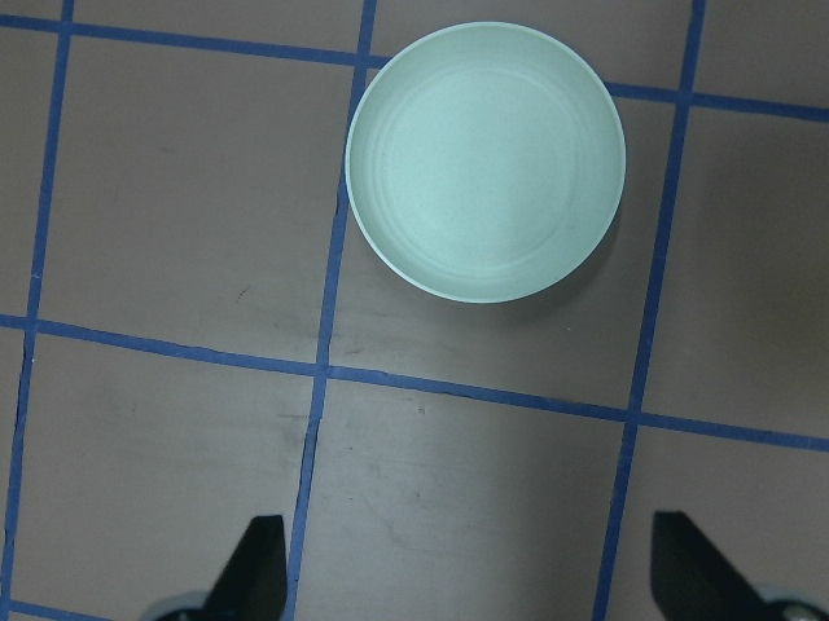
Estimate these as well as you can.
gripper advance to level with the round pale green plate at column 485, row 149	12.1 inches
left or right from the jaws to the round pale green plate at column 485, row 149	right
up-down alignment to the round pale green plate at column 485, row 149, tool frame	up: 5.9 inches
